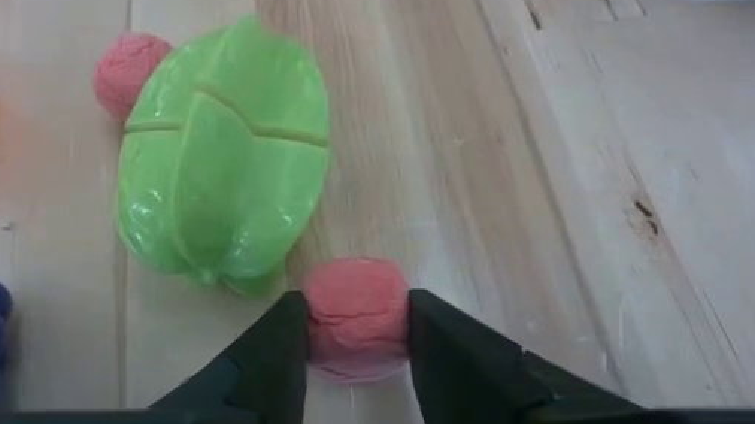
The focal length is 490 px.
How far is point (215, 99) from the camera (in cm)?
10.3
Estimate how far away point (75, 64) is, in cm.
16.1
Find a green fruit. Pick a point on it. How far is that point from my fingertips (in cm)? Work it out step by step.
Where the fingertips would meet: pixel (358, 309), depth ~ 10.9 cm
Green fruit: pixel (224, 156), depth ~ 10.0 cm
Forward = object depth - fingertip depth = 10.0 - 10.9 = -0.9 cm
Right of the fingertips ~ -2.8 cm
Down from the fingertips ~ -3.3 cm
Distance = sqrt(forward**2 + right**2 + down**2) = sqrt((-0.9)**2 + (-2.8)**2 + (-3.3)**2) = 4.4 cm
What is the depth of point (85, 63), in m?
0.16
